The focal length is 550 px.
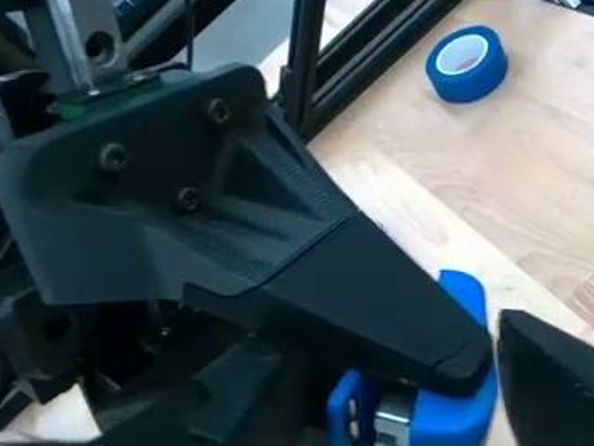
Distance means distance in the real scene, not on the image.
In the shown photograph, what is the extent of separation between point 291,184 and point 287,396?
40 mm

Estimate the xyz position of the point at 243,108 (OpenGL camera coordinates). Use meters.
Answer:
(-0.011, 0.024, -0.118)

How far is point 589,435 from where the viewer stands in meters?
0.07

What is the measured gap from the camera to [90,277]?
9.9 centimetres

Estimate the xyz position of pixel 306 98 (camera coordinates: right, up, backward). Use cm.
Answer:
(0.9, 11.0, -48.9)

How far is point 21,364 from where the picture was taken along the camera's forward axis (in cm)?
11.7

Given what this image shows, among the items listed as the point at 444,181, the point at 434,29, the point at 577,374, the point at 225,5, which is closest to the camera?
the point at 577,374

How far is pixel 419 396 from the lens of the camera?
0.257 feet

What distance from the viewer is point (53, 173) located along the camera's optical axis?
9.4 cm

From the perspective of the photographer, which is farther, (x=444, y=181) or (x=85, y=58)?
(x=444, y=181)

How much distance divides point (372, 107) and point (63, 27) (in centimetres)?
40.9

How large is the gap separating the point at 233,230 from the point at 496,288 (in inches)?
10.48

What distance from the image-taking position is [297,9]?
455 mm

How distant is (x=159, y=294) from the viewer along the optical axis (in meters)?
0.10

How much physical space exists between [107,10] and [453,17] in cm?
45.2

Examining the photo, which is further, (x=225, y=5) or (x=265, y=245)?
(x=225, y=5)

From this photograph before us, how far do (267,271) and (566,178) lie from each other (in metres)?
0.31

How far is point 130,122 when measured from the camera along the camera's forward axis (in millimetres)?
101

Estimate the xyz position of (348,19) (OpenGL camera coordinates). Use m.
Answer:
(0.056, 0.217, -0.583)

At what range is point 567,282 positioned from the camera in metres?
0.30

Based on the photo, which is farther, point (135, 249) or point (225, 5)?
point (225, 5)

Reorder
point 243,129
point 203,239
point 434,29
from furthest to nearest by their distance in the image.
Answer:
point 434,29 → point 243,129 → point 203,239

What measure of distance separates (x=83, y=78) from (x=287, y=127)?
4.0cm
